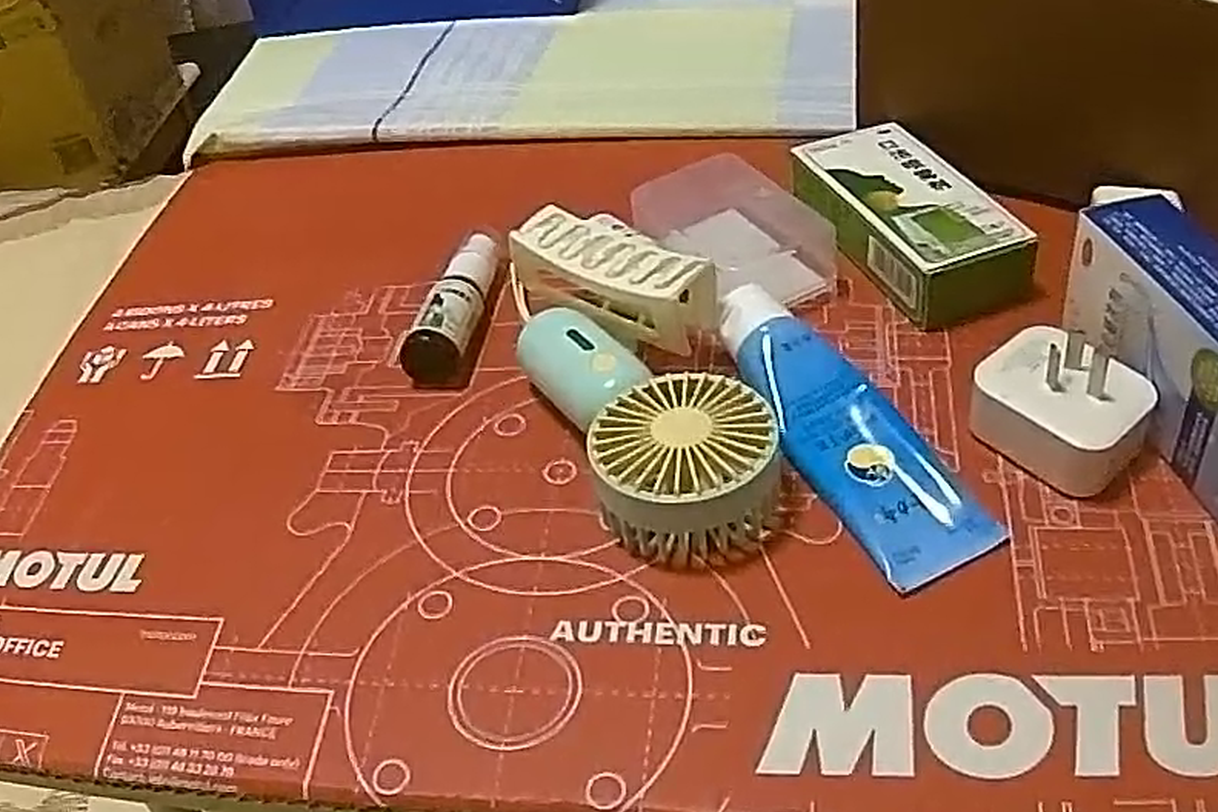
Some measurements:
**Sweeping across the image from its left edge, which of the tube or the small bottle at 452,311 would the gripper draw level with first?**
the small bottle

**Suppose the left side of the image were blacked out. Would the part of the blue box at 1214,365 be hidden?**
no

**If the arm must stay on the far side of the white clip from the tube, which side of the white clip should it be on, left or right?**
left

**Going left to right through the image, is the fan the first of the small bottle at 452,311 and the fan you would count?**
no

